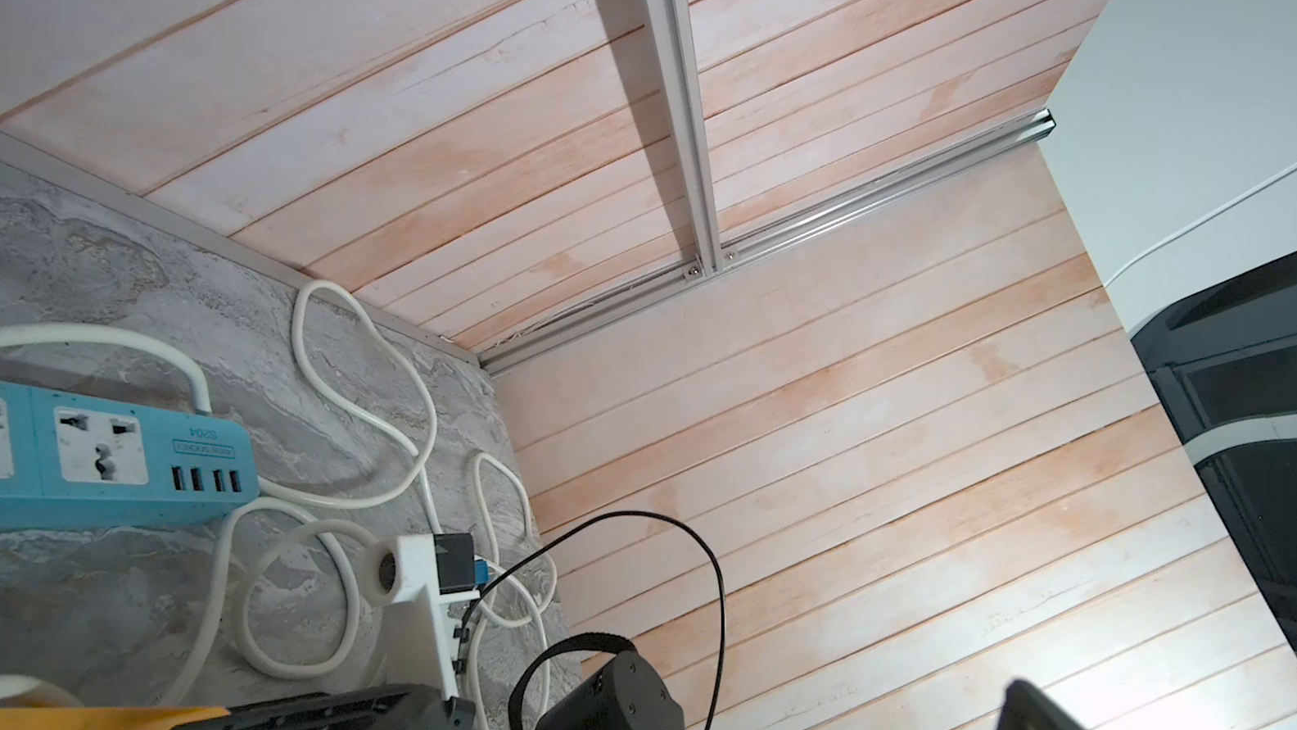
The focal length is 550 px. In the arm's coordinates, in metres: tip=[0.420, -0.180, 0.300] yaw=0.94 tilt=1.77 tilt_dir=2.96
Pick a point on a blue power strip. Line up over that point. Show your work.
Blue power strip: at (174, 464)
Where the gripper would land: below the picture
Gap right in the picture ≈ -0.140 m
Gap up in the picture ≈ 0.185 m
Picture right, in the arm's axes = (cos(yaw), sin(yaw)) = (cos(0.94), sin(0.94)) = (0.590, 0.808)
Picture up, in the arm's axes = (-sin(yaw), cos(yaw)) = (-0.808, 0.590)
Move = gap right * picture right + gap up * picture up = -0.140 * (0.590, 0.808) + 0.185 * (-0.808, 0.590) = (-0.232, -0.004) m
Goal = tip + move = (0.420, -0.180) + (-0.232, -0.004) = (0.188, -0.184) m
Distance to move = sqrt((-0.232)^2 + (-0.004)^2) = 0.232 m
Lined up before the move (within 0.02 m)? 0.232 >= 0.02, so no
